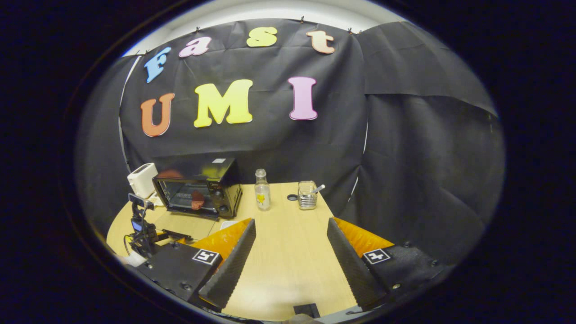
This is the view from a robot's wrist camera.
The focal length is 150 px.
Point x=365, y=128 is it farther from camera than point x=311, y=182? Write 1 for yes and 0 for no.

1

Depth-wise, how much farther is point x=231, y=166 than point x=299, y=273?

26.4 centimeters.

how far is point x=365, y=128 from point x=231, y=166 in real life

84.5 centimeters.

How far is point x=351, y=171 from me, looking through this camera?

94.5 centimeters.

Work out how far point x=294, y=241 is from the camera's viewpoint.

40.1 centimeters.

